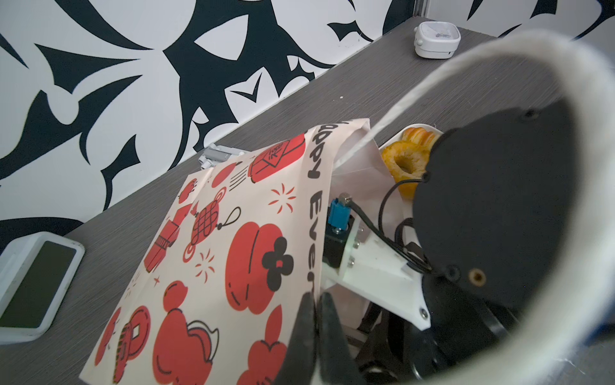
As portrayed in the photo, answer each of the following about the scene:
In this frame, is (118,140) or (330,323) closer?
(330,323)

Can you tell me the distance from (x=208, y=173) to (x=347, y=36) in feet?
1.775

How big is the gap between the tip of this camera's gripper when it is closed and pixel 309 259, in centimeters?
2.0

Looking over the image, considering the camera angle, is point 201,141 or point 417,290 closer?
point 417,290

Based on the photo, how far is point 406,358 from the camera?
0.387 feet

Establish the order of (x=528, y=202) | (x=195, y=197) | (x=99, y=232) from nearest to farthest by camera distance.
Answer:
(x=528, y=202), (x=195, y=197), (x=99, y=232)

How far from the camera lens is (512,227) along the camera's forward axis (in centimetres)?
6.2

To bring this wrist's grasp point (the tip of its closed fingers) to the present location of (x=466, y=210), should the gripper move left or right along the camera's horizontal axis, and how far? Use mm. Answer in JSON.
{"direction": "right", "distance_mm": 52}

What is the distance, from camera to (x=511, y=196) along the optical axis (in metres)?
0.064

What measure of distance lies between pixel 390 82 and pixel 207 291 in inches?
20.37

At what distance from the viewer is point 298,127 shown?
1.548 feet

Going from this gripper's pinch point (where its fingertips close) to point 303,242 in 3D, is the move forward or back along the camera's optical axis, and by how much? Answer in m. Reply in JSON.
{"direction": "forward", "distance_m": 0.019}

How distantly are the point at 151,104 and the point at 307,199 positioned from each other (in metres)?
0.451

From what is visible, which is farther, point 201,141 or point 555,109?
point 201,141

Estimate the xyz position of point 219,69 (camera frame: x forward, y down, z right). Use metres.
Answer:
(0.449, -0.223, -0.201)

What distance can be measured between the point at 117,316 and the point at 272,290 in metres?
0.196

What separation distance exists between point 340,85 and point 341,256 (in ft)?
1.550

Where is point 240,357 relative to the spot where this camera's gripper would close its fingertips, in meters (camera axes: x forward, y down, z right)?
(0.017, 0.034, -0.038)

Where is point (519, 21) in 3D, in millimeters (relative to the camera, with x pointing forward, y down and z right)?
(524, -371, 501)

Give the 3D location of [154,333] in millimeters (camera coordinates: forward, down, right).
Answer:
(157, 102, -118)

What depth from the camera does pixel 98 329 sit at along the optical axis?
31.2 centimetres

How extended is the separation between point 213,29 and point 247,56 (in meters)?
0.079

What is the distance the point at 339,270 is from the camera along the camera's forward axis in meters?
0.137

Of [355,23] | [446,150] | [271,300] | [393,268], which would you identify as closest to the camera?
[446,150]

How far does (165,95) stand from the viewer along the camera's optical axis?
417 millimetres

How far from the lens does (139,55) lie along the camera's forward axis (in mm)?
365

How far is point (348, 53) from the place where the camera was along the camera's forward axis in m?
0.620
